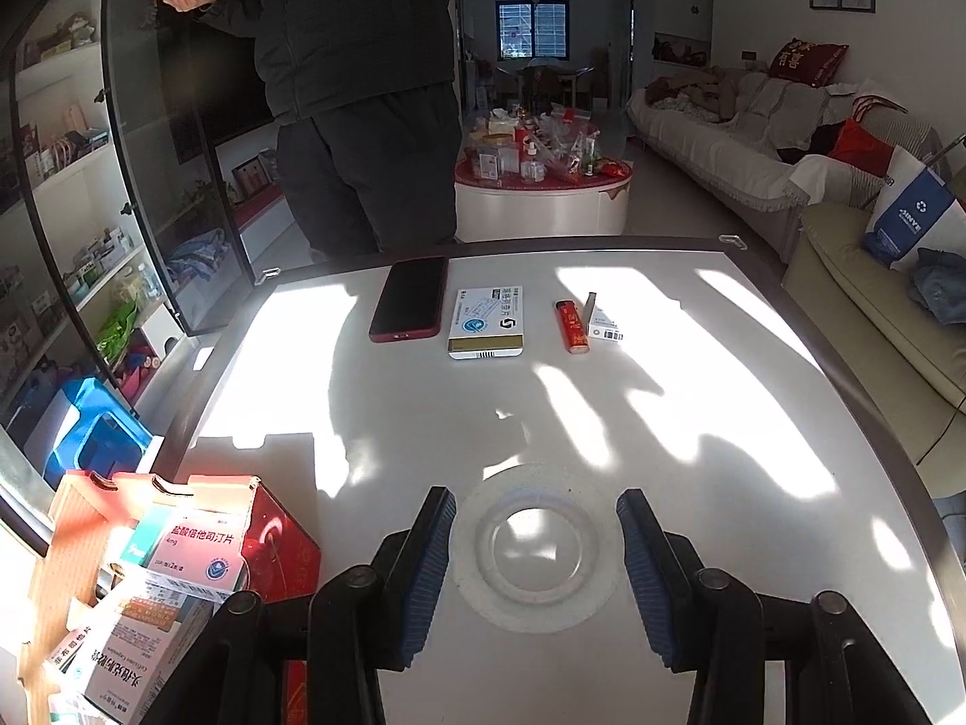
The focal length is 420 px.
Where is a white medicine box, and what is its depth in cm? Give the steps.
Pixel: (487, 322)
Edge pixels: (450, 324), (522, 321)
Apparent span = sqrt((522 - 450)^2 + (324 - 321)^2) = 72 px
True span: about 6.9 cm
Distance = focal length * true span / apparent span = 420 * 6.9 / 72 = 40.2 cm
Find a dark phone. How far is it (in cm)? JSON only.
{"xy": [409, 299], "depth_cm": 43.1}
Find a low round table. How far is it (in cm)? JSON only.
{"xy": [541, 194], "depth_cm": 129.7}
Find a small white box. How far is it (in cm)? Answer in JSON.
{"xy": [604, 324], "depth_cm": 38.6}
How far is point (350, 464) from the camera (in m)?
0.291
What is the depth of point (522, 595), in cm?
10.0
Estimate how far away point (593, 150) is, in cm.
133.5
